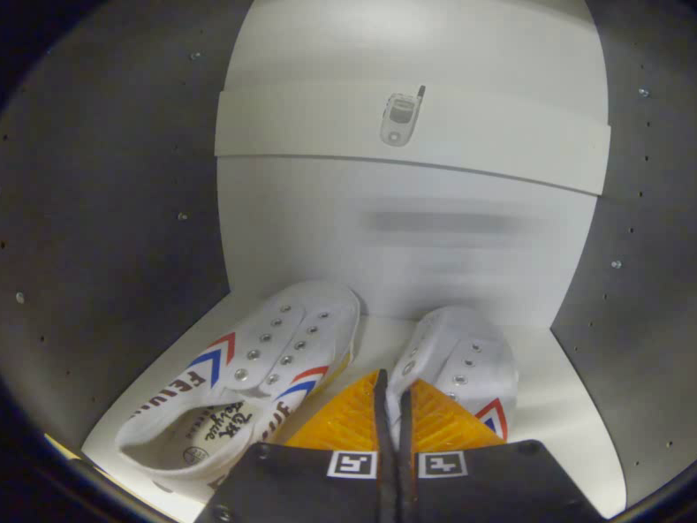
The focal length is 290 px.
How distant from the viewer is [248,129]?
0.699 ft

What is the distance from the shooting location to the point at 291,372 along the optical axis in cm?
14.4

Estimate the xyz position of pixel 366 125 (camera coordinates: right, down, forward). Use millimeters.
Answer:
(9, -115, 193)

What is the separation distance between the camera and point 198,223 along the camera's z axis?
0.765 feet

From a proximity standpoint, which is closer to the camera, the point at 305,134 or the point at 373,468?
the point at 373,468

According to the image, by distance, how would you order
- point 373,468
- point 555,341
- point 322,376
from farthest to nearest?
point 555,341
point 322,376
point 373,468

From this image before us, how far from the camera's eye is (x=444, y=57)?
155mm

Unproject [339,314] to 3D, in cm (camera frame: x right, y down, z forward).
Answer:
(-0.7, 4.3, 20.3)

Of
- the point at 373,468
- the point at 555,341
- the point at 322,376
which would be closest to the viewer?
the point at 373,468

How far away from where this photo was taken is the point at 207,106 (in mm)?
196

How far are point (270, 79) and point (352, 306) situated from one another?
0.741 ft

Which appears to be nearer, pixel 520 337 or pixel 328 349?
pixel 328 349

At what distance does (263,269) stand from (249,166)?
11.0cm

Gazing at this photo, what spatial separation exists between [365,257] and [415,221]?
55mm

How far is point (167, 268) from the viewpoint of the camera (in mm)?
202

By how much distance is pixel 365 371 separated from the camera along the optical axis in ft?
0.630

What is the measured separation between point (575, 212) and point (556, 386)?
0.526ft

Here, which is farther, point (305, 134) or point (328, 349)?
point (305, 134)

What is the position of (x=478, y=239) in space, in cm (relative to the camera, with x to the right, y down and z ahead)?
(10.2, -2.0, 21.1)

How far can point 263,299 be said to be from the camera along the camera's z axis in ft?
0.943

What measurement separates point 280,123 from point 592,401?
1.121 feet

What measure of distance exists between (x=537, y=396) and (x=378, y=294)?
0.164 meters

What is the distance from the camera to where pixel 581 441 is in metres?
0.095
